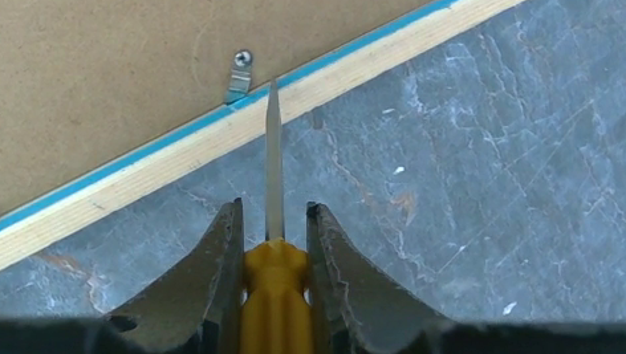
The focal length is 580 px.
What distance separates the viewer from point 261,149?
245 millimetres

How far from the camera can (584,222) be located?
357mm

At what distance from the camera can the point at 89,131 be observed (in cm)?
20.5

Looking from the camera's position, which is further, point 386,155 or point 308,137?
point 386,155

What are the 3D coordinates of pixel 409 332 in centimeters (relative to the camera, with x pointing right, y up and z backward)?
(1.2, -1.9, -7.2)

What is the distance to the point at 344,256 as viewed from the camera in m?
0.105

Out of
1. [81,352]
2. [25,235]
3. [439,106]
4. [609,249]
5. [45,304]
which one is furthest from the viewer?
[609,249]

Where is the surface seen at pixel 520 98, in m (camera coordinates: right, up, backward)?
(0.104, 0.040, -0.293)

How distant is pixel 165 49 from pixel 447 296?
21.9 centimetres

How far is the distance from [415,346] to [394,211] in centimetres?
25.8

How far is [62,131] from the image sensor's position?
201mm

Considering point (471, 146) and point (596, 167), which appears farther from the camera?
point (596, 167)

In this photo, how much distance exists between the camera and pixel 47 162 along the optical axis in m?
0.203

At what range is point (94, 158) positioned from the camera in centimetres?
21.0

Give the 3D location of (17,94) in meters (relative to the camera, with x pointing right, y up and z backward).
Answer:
(-0.101, 0.028, -0.189)

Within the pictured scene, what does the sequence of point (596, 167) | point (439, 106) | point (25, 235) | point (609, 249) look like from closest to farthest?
point (25, 235) < point (439, 106) < point (596, 167) < point (609, 249)

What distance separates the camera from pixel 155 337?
68mm

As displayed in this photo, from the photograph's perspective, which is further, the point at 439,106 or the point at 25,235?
the point at 439,106

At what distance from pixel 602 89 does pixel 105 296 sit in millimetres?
274

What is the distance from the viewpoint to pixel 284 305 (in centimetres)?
10.7

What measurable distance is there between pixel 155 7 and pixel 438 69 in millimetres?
133

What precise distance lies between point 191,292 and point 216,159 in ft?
0.513

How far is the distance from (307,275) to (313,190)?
150mm
